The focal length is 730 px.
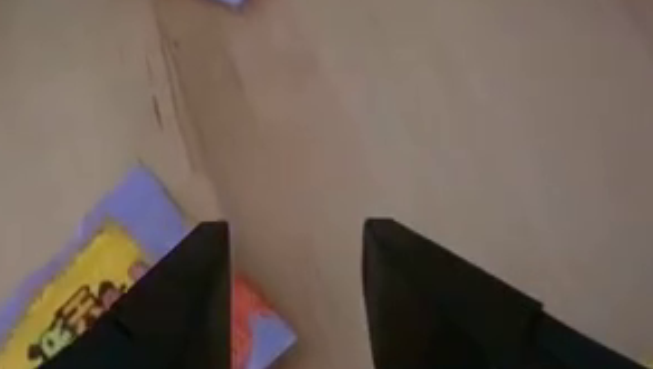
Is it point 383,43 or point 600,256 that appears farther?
point 383,43

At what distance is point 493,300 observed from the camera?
0.081 meters

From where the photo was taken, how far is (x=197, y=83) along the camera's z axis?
230 mm

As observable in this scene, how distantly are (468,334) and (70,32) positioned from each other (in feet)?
0.711

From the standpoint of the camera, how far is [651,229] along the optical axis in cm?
18.9

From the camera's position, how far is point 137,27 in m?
0.242

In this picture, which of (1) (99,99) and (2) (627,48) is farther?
(1) (99,99)

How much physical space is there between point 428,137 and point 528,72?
3.2cm

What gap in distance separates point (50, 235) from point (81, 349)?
6.93 inches

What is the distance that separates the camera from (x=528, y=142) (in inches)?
7.91

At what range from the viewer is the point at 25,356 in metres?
0.205

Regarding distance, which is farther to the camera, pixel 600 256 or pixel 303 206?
pixel 303 206

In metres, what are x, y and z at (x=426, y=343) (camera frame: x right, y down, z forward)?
(0.011, 0.017, 0.084)

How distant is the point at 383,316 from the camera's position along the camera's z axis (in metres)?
0.098

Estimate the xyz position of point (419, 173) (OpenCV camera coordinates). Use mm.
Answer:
(25, -3, 205)

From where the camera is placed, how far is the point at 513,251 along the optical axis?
195mm

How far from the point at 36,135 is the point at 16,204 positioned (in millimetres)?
25
